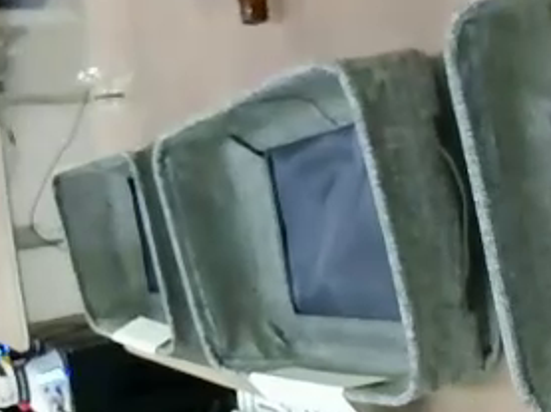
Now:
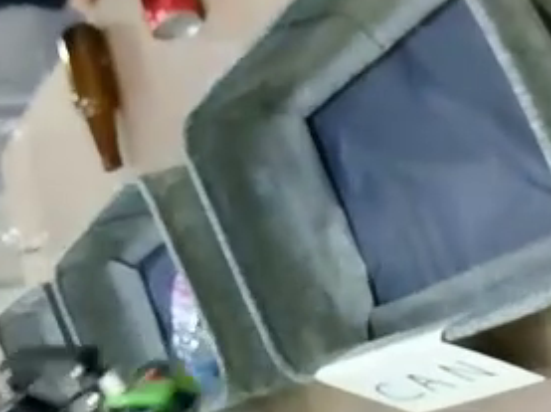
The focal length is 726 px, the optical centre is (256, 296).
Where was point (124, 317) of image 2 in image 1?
[238, 217]
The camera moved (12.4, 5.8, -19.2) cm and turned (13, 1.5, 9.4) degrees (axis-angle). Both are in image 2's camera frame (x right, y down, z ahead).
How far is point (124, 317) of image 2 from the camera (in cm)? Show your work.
Match in image 1: (238, 217)
Lens distortion: small
Without the rotation = (238, 217) rotated by (-13, -1.5, -9.4) degrees = (220, 387)
Disparity in x = 220 - 124 = 96 px
Pixels from centre = 220 - 256 = -36 px
Depth = (focal length * move right - pixels from centre * move ahead) / disparity = (726 * 12.4 - (-36) * (-19.2)) / 96 = (9002.4 - 691.2) / 96 = 8311.2 / 96 = 86.6 cm
